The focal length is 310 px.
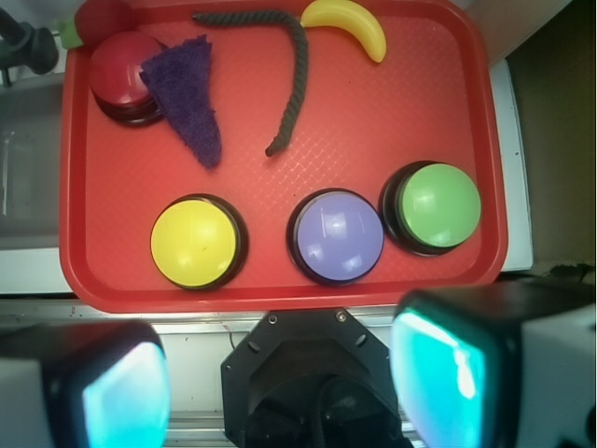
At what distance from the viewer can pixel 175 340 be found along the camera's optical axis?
0.274 meters

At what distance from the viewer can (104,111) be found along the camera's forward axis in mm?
262

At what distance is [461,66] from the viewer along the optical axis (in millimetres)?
287

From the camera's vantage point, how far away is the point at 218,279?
24.6 centimetres

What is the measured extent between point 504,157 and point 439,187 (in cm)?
10.2

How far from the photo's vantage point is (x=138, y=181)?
0.272 metres

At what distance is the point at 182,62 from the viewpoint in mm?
255

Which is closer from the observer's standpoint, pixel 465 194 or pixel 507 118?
pixel 465 194

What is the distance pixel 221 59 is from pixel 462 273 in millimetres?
298

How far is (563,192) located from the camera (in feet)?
0.823

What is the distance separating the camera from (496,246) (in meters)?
0.269

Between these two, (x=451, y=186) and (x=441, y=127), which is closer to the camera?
(x=451, y=186)

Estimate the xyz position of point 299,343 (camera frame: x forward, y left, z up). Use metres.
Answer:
(0.252, -0.013, -0.095)

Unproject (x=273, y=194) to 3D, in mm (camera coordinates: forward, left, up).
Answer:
(276, 9, 30)

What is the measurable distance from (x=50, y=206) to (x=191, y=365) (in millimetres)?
196

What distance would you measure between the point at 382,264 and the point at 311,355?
104 mm

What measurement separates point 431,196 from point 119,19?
30.3cm

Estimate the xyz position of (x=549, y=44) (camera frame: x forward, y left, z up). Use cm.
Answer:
(24.0, -23.8, 16.4)

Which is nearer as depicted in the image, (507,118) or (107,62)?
(107,62)

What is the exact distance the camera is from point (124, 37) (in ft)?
0.810

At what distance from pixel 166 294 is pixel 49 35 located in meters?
0.252
